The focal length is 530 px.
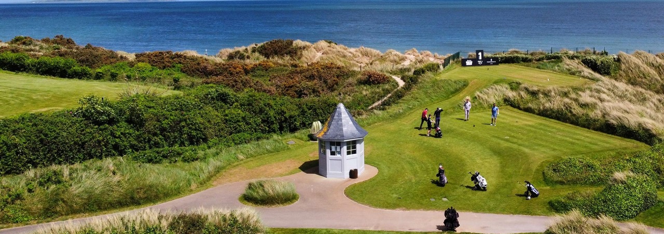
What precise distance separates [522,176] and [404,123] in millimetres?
11709

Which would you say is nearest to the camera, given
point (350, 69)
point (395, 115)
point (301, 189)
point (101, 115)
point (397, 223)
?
point (397, 223)

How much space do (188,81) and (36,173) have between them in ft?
83.8

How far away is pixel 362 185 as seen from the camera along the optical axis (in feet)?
82.1

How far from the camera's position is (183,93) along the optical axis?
41469mm

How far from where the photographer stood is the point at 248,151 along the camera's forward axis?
3111 cm

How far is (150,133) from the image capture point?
3166cm

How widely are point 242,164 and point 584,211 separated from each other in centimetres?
1717

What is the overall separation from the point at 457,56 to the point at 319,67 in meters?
15.4

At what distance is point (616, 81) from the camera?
147 feet

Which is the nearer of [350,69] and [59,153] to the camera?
[59,153]

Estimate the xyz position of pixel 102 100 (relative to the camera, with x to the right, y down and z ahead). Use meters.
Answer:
(-13.88, -0.99, 31.92)

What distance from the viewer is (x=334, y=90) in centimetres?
4797

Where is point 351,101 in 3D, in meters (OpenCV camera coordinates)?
(1.58, -1.29, 42.81)

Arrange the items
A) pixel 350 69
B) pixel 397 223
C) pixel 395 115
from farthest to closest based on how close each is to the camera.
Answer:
pixel 350 69 > pixel 395 115 > pixel 397 223

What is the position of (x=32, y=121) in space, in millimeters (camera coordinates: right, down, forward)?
(-16739, 275, 29422)

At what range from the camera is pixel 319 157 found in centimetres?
2675

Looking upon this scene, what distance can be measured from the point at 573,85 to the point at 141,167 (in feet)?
111

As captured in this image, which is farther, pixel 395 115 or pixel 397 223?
pixel 395 115

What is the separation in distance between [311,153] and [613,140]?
17.3 meters

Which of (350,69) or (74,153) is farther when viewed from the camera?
(350,69)

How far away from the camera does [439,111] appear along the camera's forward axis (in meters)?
32.0

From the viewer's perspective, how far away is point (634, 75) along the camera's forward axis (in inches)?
1975
